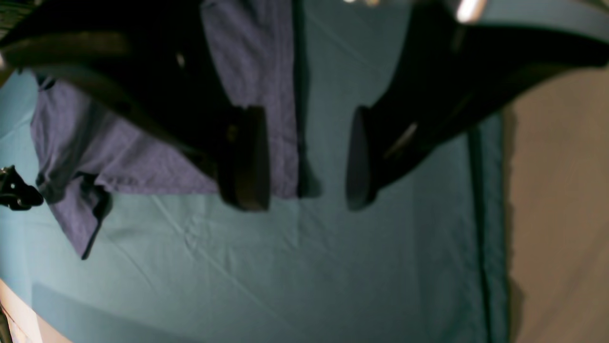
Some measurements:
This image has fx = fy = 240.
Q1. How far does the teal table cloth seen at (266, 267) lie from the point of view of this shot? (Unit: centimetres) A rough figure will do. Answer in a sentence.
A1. The teal table cloth seen at (266, 267) is at a depth of 28 centimetres.

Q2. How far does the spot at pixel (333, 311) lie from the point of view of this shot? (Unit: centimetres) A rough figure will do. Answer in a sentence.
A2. The spot at pixel (333, 311) is at a depth of 25 centimetres.

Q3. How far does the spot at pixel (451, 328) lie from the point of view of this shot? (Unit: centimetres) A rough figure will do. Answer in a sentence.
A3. The spot at pixel (451, 328) is at a depth of 20 centimetres.

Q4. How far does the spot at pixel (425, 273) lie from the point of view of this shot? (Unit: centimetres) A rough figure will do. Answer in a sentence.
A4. The spot at pixel (425, 273) is at a depth of 21 centimetres.

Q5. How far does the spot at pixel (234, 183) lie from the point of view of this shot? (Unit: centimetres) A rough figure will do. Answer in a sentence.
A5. The spot at pixel (234, 183) is at a depth of 8 centimetres.

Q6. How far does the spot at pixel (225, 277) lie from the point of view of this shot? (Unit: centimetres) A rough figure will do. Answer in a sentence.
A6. The spot at pixel (225, 277) is at a depth of 31 centimetres.

